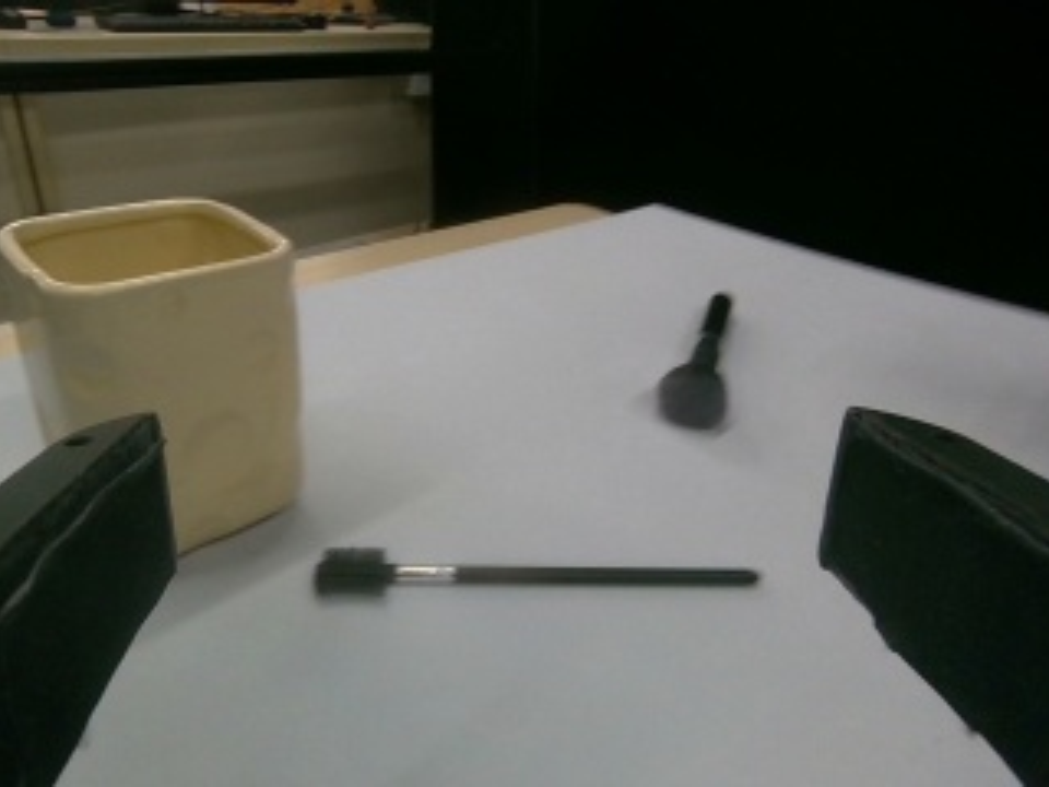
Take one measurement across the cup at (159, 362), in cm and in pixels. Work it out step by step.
Real span ≈ 13.1 cm
Edge pixels: (137, 205), (186, 549)
Apparent span = √((186 - 137)² + (549 - 205)²) = 347 px
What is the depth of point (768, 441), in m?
0.349
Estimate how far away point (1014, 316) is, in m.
0.498
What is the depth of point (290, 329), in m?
0.245
